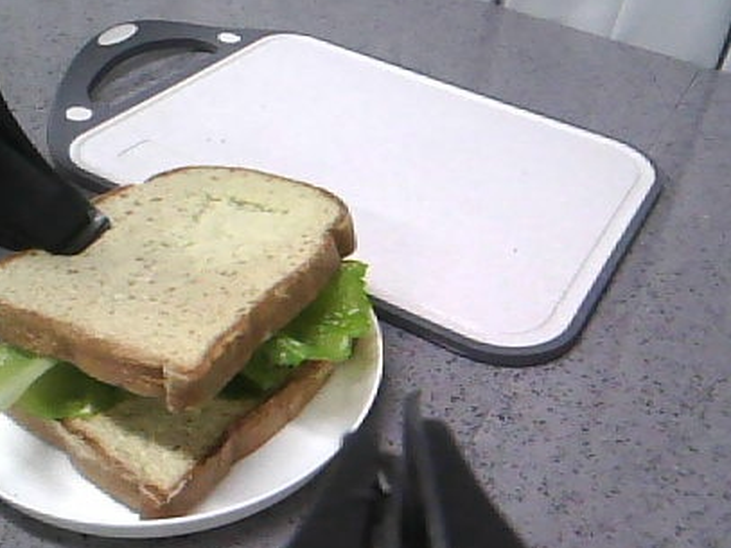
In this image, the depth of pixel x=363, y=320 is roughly 370 mm.
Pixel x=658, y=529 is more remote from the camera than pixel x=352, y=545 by 269 mm.
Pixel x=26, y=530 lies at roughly 326 mm from the camera.
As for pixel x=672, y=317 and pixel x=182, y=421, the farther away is pixel x=672, y=317.
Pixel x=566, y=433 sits 388 mm from the camera.
